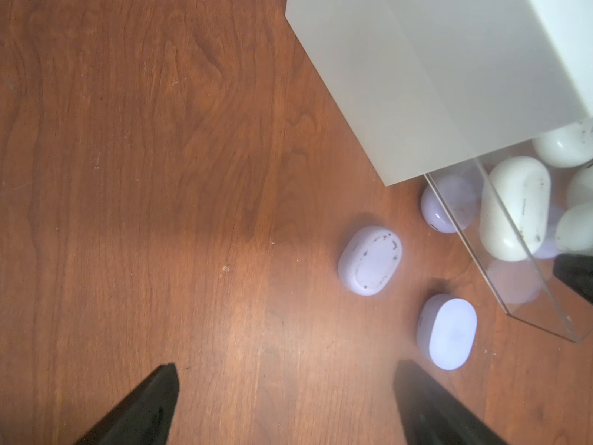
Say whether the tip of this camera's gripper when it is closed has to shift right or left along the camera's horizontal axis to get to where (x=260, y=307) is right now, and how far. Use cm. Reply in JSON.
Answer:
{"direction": "left", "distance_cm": 2.9}

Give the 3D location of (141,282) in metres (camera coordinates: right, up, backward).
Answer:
(-0.129, -0.046, -0.203)

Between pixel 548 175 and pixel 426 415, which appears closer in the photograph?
pixel 426 415

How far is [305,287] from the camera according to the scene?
0.224 m

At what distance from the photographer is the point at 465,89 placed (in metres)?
0.121

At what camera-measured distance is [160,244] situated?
20.5 centimetres

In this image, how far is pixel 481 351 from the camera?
250 mm

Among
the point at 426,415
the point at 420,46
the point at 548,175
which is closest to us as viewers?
the point at 426,415

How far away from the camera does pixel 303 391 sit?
0.224m

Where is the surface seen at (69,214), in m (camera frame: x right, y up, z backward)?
(-0.184, 0.006, -0.195)

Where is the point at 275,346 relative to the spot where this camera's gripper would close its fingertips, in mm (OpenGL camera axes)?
(-16, -52, -126)

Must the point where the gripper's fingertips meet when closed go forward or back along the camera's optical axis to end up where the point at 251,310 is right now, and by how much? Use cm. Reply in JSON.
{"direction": "forward", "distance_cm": 12.2}

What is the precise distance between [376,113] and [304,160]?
0.068 meters

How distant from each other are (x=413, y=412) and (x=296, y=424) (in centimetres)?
18.5

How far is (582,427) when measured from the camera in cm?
26.6

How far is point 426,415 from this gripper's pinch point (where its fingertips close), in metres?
0.046

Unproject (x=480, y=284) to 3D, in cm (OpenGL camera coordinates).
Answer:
(18.2, -5.7, -25.0)

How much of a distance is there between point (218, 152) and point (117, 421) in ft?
0.602

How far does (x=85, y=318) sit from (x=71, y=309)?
0.013 meters

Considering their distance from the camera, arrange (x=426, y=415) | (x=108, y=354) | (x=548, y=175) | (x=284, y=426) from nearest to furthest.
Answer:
1. (x=426, y=415)
2. (x=548, y=175)
3. (x=108, y=354)
4. (x=284, y=426)

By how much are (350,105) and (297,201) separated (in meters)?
0.088

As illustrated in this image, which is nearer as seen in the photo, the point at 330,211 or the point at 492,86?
the point at 492,86

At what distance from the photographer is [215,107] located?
0.211 meters

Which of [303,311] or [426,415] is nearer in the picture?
[426,415]

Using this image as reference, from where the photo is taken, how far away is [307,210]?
0.224 metres

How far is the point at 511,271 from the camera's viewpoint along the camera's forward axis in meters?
0.170
